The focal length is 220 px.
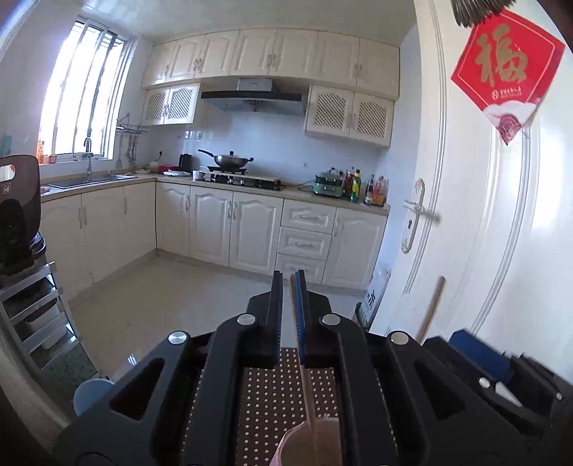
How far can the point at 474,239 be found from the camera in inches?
14.48

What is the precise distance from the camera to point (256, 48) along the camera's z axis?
58.42 inches

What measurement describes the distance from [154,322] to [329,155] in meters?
1.956

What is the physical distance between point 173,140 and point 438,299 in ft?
8.579

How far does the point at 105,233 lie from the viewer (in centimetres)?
116.9

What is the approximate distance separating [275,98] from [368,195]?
1.061 meters

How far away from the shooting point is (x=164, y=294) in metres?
1.355

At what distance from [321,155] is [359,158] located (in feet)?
1.166

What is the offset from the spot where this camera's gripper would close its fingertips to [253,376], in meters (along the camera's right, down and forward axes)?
(-0.051, 0.190, 0.129)

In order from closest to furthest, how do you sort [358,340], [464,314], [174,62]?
[358,340], [464,314], [174,62]

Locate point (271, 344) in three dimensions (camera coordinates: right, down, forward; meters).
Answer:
(-0.006, 0.042, 0.068)

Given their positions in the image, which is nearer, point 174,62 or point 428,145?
point 428,145

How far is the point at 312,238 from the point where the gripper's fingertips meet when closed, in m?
1.547

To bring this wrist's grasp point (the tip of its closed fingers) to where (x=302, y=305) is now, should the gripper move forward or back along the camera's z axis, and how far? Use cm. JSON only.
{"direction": "back", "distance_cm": 4.7}

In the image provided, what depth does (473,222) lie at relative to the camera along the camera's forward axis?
1.232ft

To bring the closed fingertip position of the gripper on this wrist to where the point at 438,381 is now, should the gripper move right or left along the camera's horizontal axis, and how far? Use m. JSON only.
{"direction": "right", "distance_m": 0.043}

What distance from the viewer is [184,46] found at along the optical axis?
1516 mm

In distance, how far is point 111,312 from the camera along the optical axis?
99.8cm

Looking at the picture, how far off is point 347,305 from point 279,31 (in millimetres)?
2386

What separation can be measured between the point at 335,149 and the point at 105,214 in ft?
6.566

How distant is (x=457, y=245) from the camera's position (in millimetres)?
429

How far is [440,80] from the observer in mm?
462

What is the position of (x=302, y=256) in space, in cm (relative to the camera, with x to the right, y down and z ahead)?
(10.8, 27.7, 171.2)

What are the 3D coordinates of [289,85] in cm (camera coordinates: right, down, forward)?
(1.2, -118.7, 167.6)

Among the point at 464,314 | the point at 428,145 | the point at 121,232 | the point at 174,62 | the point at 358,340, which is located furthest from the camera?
the point at 174,62

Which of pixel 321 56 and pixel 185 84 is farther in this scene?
pixel 185 84

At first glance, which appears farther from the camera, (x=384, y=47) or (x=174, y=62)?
(x=174, y=62)
